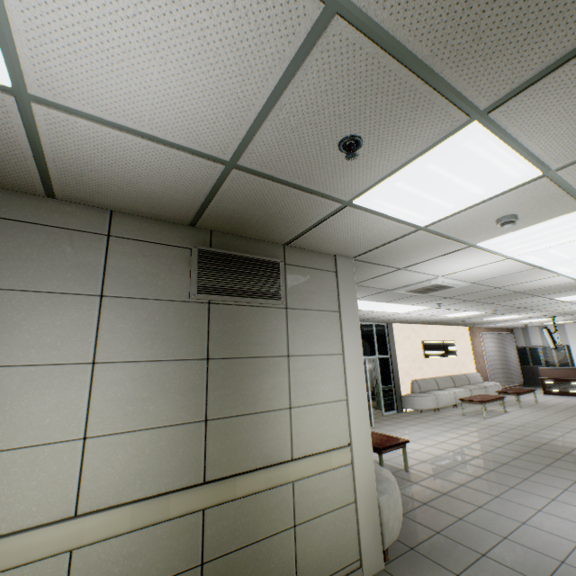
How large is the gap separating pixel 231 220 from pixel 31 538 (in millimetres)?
2438

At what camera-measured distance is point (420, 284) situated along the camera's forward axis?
5.07 metres

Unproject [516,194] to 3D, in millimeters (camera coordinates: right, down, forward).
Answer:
(1844, -753, 2328)

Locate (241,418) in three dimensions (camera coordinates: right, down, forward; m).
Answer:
(-0.40, 1.13, 2.51)

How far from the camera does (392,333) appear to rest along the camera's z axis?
11336 millimetres

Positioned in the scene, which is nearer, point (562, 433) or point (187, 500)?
point (187, 500)

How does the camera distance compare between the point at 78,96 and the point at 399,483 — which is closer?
the point at 78,96

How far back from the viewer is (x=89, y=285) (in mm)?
2133

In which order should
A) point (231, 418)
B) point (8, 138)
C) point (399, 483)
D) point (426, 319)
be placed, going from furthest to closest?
point (426, 319) → point (399, 483) → point (231, 418) → point (8, 138)

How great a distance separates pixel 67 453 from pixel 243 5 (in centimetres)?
257

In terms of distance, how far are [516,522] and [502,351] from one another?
1497 centimetres

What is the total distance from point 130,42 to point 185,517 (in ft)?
9.30

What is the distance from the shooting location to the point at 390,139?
167 centimetres

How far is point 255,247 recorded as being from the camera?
2977 millimetres

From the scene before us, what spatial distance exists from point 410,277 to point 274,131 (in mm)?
3837

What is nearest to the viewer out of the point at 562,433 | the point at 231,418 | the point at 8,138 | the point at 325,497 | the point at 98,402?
the point at 8,138

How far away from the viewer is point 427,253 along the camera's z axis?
11.8 feet

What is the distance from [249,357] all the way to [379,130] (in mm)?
2055

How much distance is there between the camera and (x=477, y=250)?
3.59 metres

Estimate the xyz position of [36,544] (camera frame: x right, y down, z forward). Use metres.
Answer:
(-1.46, 1.49, 1.67)

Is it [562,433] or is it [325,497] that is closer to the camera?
[325,497]

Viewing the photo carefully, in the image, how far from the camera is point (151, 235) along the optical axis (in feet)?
8.04

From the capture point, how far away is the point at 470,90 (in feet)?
4.52
